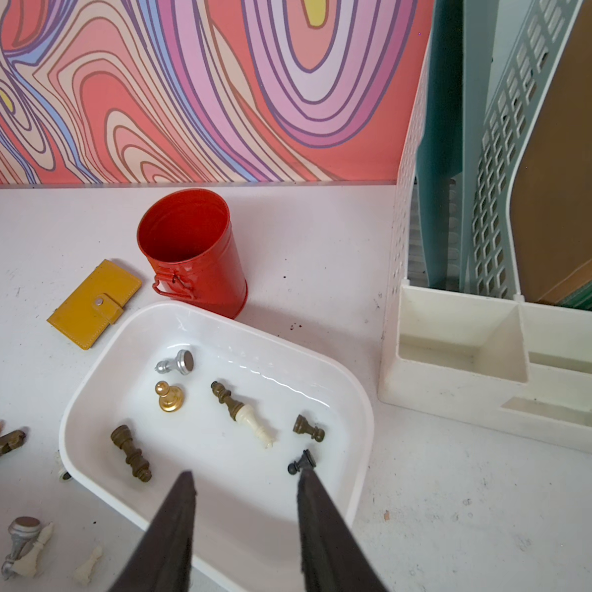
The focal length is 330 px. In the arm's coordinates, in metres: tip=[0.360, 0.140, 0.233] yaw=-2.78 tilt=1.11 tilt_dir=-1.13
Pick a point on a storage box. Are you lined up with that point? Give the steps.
Storage box: at (251, 332)
Where the gripper would land if it went straight down: (288, 535)
Gap right in the picture ≈ -0.023 m
Gap up in the picture ≈ 0.143 m
Picture right, in the arm's axes = (cos(yaw), sin(yaw)) = (cos(-2.78), sin(-2.78)) = (-0.935, -0.354)
Picture up, in the arm's axes = (-sin(yaw), cos(yaw)) = (0.354, -0.935)
Move = gap right × picture right + gap up × picture up = -0.023 × (-0.935, -0.354) + 0.143 × (0.354, -0.935) = (0.072, -0.126) m
Target = tip + move = (0.360, 0.140) + (0.072, -0.126) = (0.432, 0.014) m
Length of the move = √(0.072² + (-0.126)²) = 0.145 m
Lined up (within 0.02 m)? 0.145 ≥ 0.02, so no
